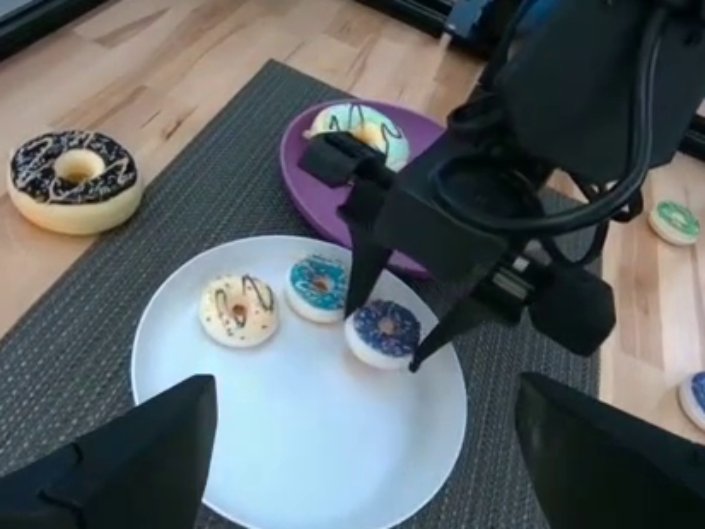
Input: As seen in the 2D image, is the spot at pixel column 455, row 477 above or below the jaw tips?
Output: Below
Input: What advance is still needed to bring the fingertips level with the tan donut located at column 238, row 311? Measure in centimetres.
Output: Roughly 21.6 centimetres
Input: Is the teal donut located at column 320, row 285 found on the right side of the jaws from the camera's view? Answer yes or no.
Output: No
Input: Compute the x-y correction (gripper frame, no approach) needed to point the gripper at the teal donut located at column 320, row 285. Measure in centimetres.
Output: 1.1 centimetres to the left; 5.6 centimetres down
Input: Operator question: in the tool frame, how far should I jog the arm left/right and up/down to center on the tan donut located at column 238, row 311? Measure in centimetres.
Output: 6.0 centimetres to the left; 6.2 centimetres down
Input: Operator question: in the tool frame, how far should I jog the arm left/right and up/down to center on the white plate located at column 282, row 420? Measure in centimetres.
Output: 3.2 centimetres to the left; 11.4 centimetres down
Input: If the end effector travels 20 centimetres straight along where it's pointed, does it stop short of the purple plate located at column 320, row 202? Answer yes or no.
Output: Yes
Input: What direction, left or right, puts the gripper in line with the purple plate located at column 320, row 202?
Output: Left
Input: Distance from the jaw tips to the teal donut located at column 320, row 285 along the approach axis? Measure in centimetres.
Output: Roughly 24.8 centimetres
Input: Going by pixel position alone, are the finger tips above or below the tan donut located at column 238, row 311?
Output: Below
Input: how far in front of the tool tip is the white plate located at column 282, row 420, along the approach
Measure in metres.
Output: Roughly 0.178 metres
